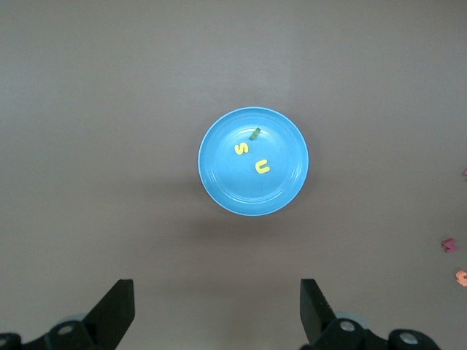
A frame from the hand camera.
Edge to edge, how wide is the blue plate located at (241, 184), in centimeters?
19.5

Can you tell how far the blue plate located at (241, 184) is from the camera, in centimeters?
53.0

